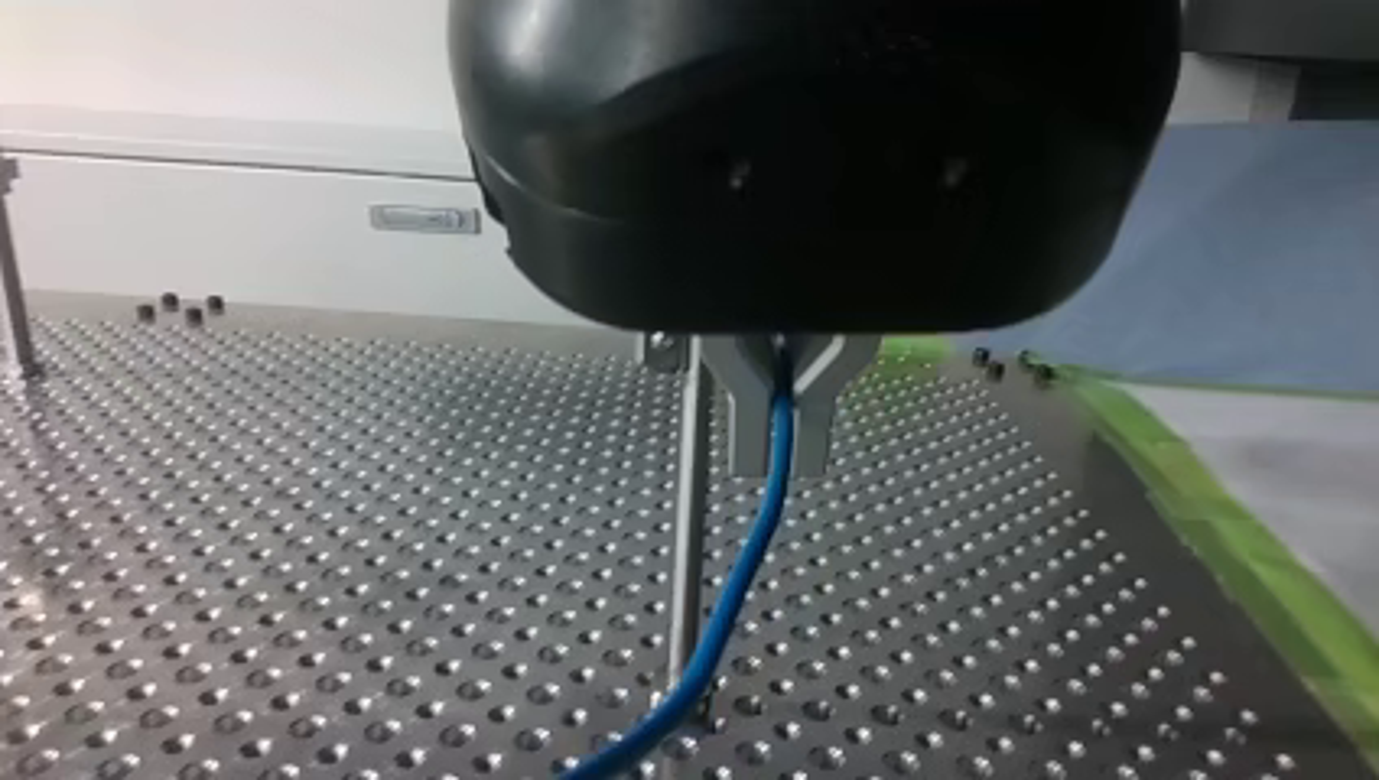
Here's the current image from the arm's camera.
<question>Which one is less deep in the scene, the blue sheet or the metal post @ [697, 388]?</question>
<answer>The metal post.</answer>
